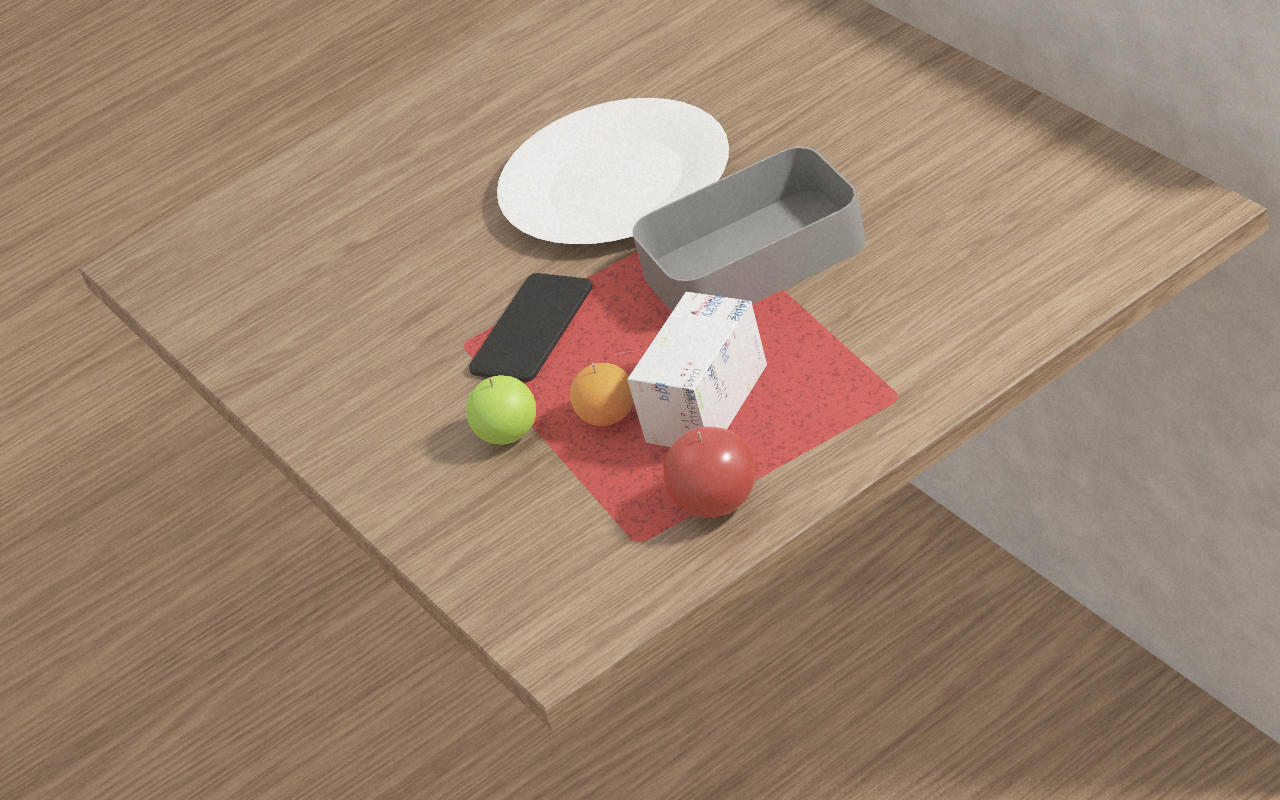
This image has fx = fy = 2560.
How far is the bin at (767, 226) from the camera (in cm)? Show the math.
Actual size ≈ 22.4 cm
Edges: (647, 283), (852, 187)
Apparent size = √((852 − 647)² + (283 − 187)²) = 226 px
Depth = focal length × actual size / apparent size = 2560 × 22.4 / 226 = 253.7 cm
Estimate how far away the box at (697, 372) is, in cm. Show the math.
Actual size ≈ 15.9 cm
Edges: (651, 443), (746, 300)
Apparent size = √((746 − 651)² + (443 − 300)²) = 172 px
Depth = focal length × actual size / apparent size = 2560 × 15.9 / 172 = 236.7 cm
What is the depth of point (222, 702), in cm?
356.5
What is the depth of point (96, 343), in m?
4.27
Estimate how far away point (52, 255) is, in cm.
449.1
